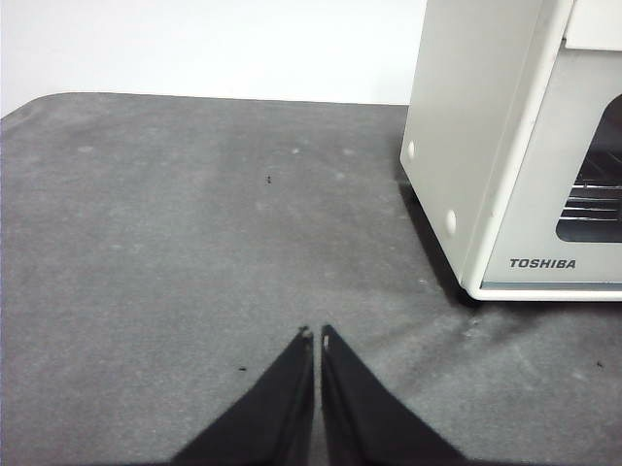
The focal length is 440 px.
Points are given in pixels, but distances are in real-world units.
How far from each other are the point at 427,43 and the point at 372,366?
260 mm

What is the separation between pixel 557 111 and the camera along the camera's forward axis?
214 mm

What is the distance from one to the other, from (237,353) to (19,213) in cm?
25.7

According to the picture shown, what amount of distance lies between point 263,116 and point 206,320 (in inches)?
16.11

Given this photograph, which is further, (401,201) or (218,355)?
(401,201)

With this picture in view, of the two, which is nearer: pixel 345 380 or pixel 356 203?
pixel 345 380

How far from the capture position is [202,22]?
63.0cm

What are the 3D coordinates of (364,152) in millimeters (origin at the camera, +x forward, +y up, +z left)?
(538, 99, -57)

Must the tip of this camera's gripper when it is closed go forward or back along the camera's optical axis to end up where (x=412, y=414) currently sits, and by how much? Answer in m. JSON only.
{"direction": "back", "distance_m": 0.048}

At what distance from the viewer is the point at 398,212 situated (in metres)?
0.422

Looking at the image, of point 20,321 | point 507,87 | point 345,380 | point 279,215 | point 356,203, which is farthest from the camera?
point 356,203

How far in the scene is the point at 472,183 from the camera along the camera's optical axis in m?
0.269

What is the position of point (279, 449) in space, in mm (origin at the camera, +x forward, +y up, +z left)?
(68, -33, 6)

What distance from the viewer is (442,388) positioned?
0.252m

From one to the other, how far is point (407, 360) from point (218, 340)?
0.117 metres

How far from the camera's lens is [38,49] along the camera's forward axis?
636mm

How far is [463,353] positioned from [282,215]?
0.201m

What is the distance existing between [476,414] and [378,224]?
19.4 centimetres

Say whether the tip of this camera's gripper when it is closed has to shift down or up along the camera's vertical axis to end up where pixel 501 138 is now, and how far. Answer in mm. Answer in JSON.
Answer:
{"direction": "up", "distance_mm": 80}

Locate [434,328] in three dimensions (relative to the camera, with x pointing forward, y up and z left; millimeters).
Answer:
(292, -63, -77)

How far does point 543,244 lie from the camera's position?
0.261 m

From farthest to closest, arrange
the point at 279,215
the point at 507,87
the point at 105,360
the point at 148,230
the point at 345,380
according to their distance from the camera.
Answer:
the point at 279,215
the point at 148,230
the point at 105,360
the point at 507,87
the point at 345,380

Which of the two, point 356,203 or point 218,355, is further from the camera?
point 356,203

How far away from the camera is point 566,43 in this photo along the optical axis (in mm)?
195

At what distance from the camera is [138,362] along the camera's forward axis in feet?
0.839

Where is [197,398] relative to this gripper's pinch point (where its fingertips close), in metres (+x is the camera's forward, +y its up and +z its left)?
(0.115, -0.059, 0.066)

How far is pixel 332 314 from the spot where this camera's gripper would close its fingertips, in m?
0.177
